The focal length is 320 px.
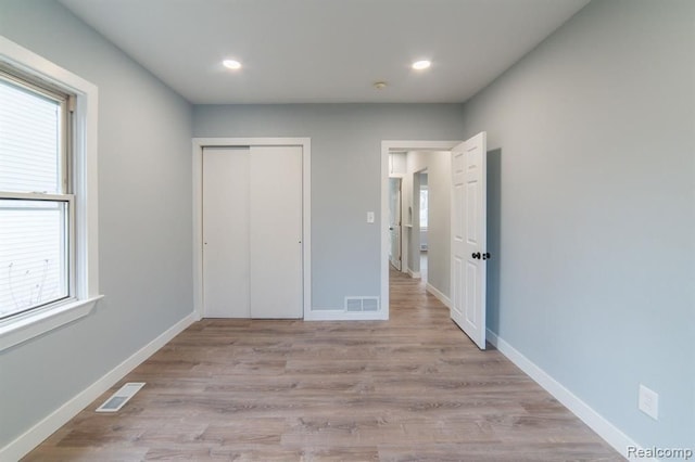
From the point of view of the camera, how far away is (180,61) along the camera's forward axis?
2.60 metres

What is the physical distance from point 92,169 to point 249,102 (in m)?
1.85

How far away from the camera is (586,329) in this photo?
1922 mm

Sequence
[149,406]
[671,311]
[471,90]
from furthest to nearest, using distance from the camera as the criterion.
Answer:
[471,90], [149,406], [671,311]

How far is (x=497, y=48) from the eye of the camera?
2.39 meters

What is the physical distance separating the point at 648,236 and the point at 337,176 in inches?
107

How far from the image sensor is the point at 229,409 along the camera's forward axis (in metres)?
2.04

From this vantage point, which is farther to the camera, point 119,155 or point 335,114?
point 335,114

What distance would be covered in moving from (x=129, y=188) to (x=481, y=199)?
9.53ft

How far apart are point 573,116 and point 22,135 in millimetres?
3214

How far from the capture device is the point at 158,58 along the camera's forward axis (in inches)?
100

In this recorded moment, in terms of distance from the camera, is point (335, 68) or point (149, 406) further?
point (335, 68)

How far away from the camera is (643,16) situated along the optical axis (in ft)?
5.12

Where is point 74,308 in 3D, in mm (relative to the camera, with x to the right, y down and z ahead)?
(-1661, 472, 1959)

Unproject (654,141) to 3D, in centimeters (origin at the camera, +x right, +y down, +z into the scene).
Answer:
(144, -42, 151)

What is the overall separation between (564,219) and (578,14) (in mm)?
1254

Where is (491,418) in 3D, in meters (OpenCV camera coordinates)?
(0.87, 1.13, 1.95)

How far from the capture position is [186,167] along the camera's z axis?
3502mm

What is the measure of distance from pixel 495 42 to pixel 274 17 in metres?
1.56

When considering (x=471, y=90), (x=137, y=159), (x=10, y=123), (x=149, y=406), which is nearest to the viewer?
(x=10, y=123)

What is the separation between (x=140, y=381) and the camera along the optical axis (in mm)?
2367

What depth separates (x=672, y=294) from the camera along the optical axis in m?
1.43

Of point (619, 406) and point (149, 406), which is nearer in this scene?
point (619, 406)
